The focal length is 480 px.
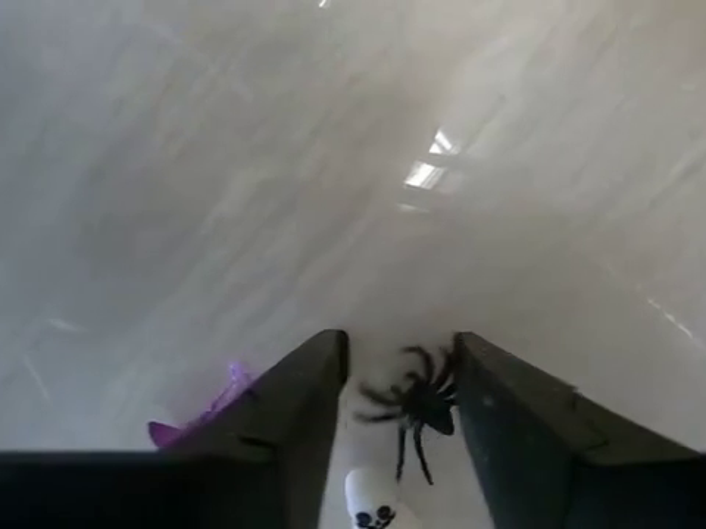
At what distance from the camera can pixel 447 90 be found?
0.256 feet

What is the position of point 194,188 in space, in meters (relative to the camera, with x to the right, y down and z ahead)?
(-0.027, -0.013, 0.080)

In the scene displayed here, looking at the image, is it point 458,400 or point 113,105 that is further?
point 458,400

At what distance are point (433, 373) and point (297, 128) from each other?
52mm

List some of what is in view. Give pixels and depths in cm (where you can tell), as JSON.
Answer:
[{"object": "black spider trinket", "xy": [414, 404], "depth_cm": 9.2}, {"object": "purple trinket", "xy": [166, 435]}]

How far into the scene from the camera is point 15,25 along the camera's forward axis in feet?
0.234

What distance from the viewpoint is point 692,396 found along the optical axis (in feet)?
0.325

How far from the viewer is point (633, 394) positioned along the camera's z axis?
0.098m

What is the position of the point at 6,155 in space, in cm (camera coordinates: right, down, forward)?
(-5.6, -1.8, 7.7)

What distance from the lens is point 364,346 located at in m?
0.091

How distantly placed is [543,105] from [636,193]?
2.4 cm

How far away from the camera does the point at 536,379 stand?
0.261 feet

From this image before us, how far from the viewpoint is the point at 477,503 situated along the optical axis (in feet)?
0.335

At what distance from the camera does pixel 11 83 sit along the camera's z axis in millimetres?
74

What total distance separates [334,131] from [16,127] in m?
0.051

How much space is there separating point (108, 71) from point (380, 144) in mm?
44

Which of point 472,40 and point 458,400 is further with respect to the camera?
point 458,400
